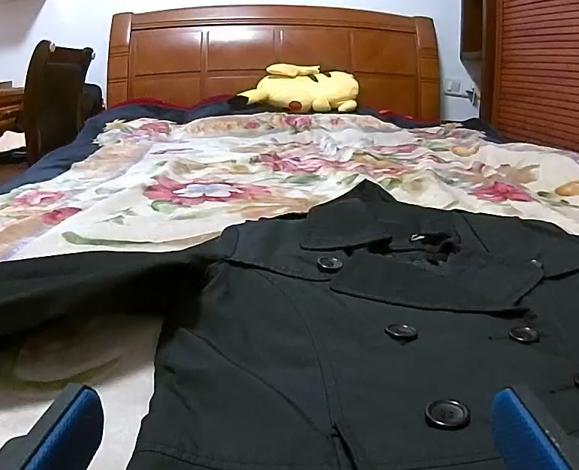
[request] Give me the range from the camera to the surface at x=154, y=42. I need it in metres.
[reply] 1.65
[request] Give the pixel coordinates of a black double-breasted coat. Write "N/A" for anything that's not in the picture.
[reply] x=307, y=357
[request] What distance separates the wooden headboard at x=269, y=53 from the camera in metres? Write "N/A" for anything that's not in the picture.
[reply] 1.69
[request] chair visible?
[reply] Yes.
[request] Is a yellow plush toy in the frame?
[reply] Yes.
